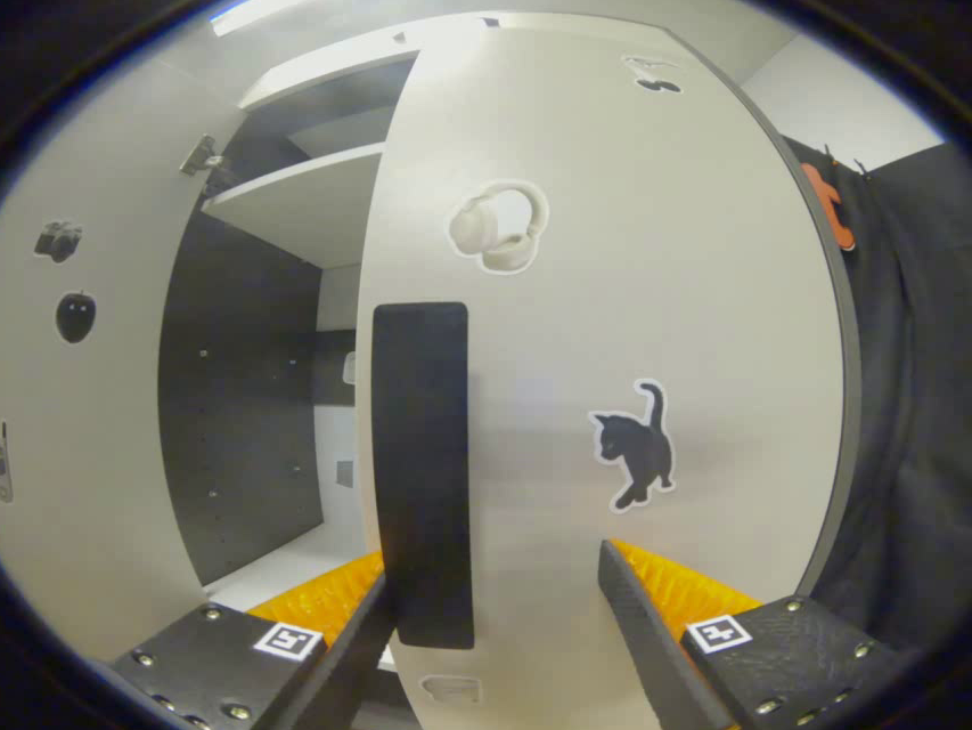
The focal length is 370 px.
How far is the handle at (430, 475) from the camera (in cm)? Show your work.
Actual size ≈ 3.2 cm
Edge pixels: (374, 477), (469, 475)
Size in the image = √((469 - 374)² + (477 - 475)²) = 95 px
Distance = focal length × actual size / size in the image = 370 × 3.2 / 95 = 12.5 cm
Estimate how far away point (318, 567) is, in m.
0.35
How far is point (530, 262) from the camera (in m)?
0.14
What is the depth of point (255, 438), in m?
0.36
